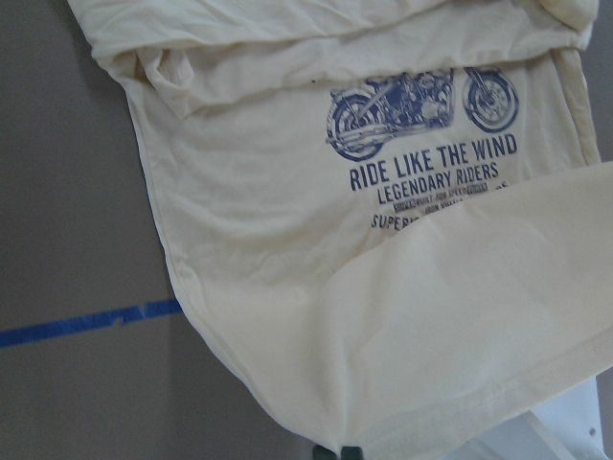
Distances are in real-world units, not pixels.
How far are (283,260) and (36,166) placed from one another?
175 mm

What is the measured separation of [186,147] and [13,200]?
0.114 metres

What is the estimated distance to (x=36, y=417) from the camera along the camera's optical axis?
0.960 ft

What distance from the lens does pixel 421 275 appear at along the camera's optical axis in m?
0.291

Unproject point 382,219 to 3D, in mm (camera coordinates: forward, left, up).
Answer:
(351, -60, 10)

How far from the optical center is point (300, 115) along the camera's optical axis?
0.334m

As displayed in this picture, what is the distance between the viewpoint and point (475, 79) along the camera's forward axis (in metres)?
0.371

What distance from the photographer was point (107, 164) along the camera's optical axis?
0.300 metres

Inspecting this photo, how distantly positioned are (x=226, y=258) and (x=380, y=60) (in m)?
0.193

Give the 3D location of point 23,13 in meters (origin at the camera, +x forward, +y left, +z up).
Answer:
(0.284, 0.182, 0.141)

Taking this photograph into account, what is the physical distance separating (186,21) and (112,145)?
0.099m

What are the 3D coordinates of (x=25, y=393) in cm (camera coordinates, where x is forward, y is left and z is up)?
(29.1, 18.5, -10.5)

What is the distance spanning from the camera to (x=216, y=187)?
319 millimetres

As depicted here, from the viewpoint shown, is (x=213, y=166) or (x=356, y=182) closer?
(x=213, y=166)

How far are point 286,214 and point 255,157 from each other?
0.047 metres

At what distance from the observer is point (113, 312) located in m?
0.304

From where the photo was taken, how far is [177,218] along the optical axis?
1.025 feet

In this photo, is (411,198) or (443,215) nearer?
(443,215)

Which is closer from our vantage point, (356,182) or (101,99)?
(101,99)

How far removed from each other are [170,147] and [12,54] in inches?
4.38

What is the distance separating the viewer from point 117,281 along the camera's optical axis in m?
0.304
